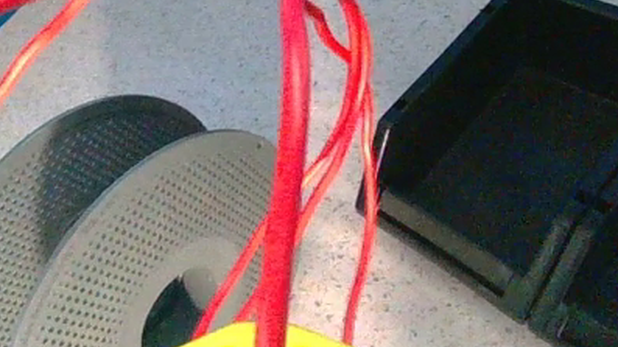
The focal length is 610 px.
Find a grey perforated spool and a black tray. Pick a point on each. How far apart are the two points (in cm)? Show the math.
Grey perforated spool: pixel (11, 223), depth ≈ 27.8 cm
Black tray: pixel (498, 148), depth ≈ 41.1 cm
Difference in the image plane ≈ 27.8 cm
Depth difference = 41.1 - 27.8 = 13.3 cm
Straight-line distance = sqrt(difference in the image plane^2 + depth difference^2) = sqrt(27.8^2 + 13.3^2) = 30.8 cm
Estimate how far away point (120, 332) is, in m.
0.274
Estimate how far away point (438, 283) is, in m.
0.376
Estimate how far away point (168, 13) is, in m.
0.637
